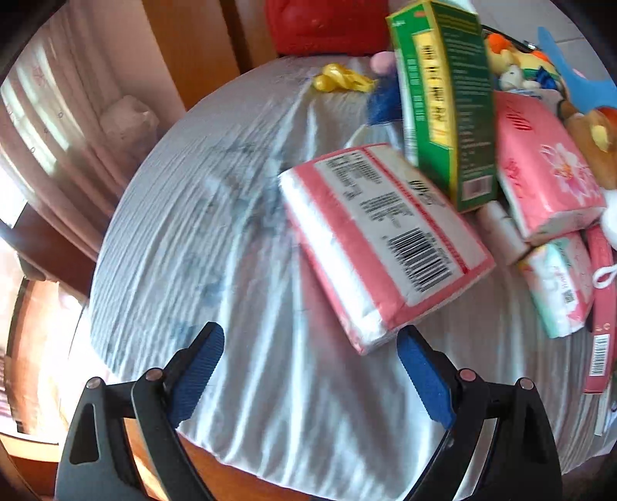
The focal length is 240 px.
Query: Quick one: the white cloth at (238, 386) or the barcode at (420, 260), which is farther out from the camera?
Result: white cloth
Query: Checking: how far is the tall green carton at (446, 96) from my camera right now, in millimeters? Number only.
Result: 107
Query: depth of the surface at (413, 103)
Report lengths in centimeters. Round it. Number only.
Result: 13
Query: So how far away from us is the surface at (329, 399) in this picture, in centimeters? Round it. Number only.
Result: 13
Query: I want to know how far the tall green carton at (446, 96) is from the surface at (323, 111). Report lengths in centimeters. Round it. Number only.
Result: 20
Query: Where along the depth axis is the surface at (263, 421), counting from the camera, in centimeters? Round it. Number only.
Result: 12
